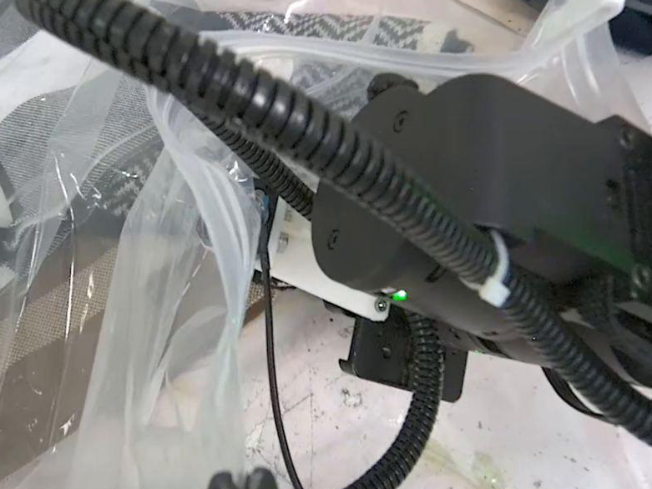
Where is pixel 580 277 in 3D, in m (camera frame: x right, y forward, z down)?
(0.061, 0.151, 0.007)

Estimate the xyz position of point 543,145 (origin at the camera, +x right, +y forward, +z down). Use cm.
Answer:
(5.2, 14.5, -2.3)

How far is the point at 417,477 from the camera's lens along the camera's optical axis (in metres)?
0.339

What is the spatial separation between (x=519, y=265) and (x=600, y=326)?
2.3 centimetres

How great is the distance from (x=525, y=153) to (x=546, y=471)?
0.813 feet

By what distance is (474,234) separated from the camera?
0.125 meters

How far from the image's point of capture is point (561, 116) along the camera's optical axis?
0.153 metres

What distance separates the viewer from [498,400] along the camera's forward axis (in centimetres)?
35.0

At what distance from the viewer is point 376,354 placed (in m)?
0.269

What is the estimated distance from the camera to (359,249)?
15.8cm

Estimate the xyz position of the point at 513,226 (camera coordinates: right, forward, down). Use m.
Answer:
(0.040, 0.131, -0.004)

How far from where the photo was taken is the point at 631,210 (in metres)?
0.159

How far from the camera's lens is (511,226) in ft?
0.429

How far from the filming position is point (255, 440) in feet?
1.143
